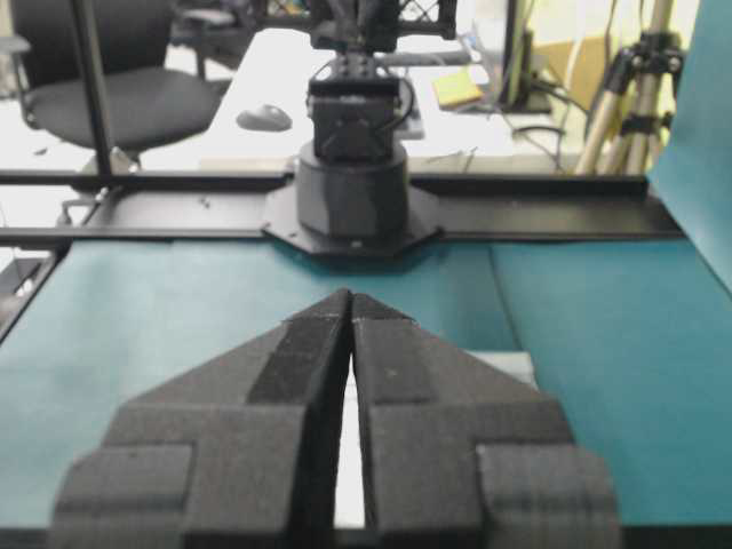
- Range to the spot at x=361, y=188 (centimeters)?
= 71.1
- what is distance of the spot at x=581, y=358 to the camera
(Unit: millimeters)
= 607
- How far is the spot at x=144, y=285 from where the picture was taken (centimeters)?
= 68.5
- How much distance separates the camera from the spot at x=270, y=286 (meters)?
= 0.691
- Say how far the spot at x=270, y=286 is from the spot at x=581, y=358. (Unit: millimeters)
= 283
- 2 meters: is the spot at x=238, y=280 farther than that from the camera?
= No.
